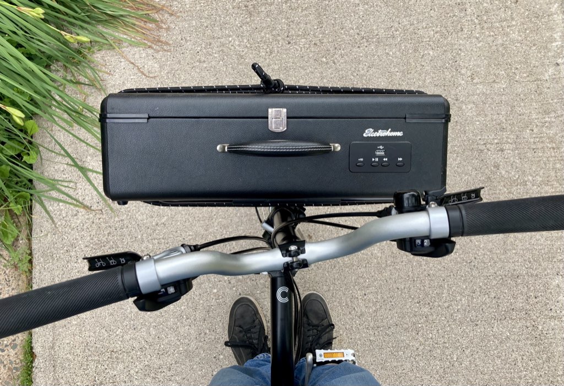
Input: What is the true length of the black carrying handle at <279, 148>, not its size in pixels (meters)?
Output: 0.134m.
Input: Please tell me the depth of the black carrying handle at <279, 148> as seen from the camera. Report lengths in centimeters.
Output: 53.6cm.
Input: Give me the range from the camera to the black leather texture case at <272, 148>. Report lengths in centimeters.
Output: 53.5cm.
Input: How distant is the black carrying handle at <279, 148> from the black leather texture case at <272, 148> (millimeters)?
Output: 8mm.
